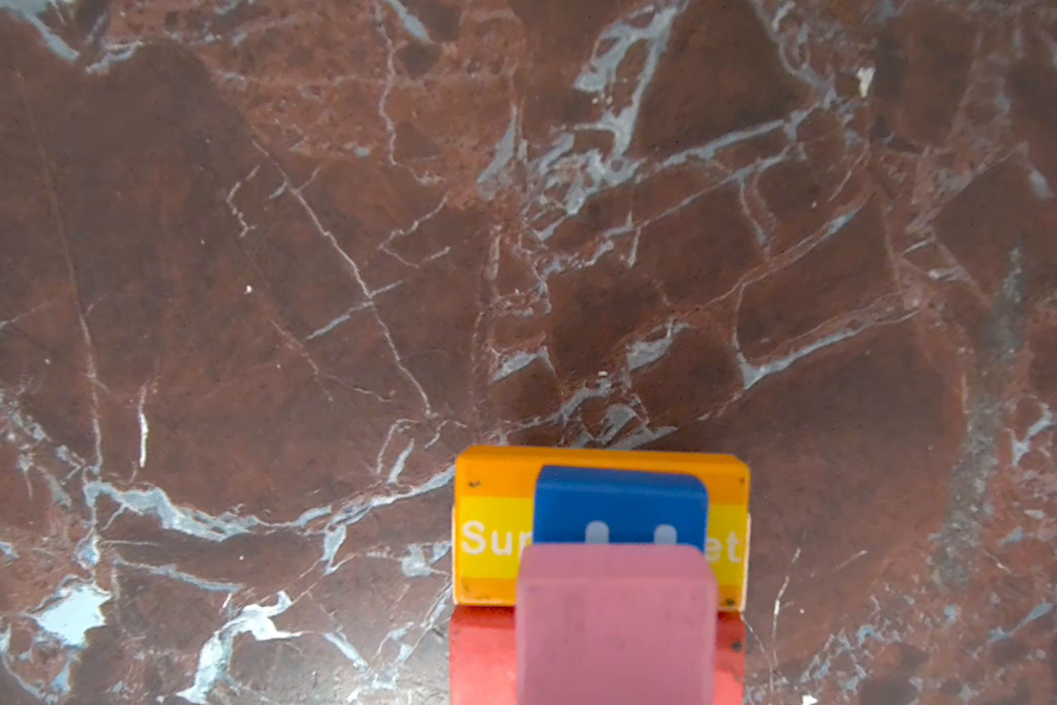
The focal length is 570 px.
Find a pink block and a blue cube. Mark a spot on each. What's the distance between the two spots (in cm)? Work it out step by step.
Pink block: at (615, 652), depth ≈ 8.0 cm
Blue cube: at (617, 502), depth ≈ 9.8 cm
Offset across the image ≈ 1.7 cm
Depth offset = 9.8 - 8.0 = 1.8 cm
Distance = √(offset across the image² + depth offset²) = √(1.7² + 1.8²) = 2.5 cm
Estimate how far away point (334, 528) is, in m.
0.158
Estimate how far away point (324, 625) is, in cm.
16.2
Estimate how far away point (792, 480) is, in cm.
15.8
